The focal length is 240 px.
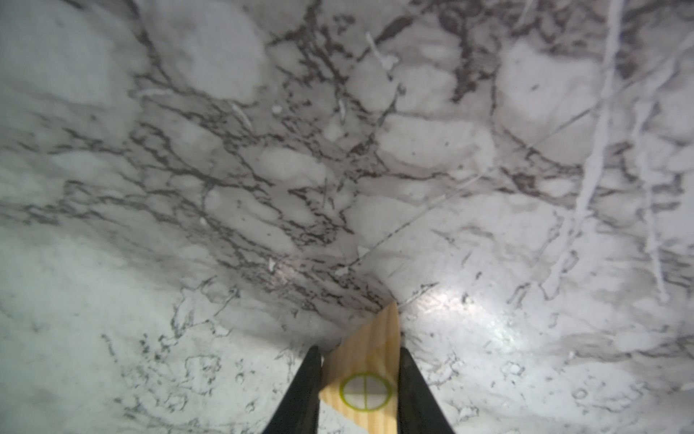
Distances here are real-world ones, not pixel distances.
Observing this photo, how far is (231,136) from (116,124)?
3.3 cm

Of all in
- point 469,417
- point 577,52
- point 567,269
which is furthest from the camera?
point 469,417

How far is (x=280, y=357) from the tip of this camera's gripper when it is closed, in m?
0.031

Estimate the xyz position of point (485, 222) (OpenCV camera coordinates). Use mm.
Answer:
(40, 0, 76)

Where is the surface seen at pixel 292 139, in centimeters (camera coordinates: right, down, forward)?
(-1.8, -2.2, 7.0)

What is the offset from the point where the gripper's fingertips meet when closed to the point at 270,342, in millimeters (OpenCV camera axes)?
(-33, -7, 2)

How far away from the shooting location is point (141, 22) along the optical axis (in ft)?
0.200

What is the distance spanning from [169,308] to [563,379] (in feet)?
0.518

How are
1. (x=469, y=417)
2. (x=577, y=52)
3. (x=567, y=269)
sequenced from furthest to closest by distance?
(x=469, y=417), (x=567, y=269), (x=577, y=52)

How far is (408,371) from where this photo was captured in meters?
0.079

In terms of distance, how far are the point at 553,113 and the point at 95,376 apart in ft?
0.637

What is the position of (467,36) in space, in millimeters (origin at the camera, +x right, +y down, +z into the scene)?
(27, -43, 60)

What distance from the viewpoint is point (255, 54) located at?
0.205ft

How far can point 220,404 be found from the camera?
110 mm

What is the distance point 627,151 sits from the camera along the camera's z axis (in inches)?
2.68

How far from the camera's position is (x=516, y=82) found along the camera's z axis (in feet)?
0.207

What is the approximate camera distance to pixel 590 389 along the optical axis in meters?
0.100

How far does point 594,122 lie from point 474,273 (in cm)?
5.1

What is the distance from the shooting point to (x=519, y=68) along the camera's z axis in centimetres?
6.2

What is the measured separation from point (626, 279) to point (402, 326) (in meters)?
0.077

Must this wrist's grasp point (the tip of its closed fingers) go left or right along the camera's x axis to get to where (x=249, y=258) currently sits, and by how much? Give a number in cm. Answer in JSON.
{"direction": "left", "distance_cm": 3.6}

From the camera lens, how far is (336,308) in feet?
0.294

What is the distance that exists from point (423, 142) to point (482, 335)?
2.79 inches

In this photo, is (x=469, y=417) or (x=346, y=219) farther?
(x=469, y=417)

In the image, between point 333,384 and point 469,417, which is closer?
point 333,384

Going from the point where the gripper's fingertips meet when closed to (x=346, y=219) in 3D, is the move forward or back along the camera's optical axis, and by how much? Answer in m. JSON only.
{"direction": "back", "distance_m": 0.017}
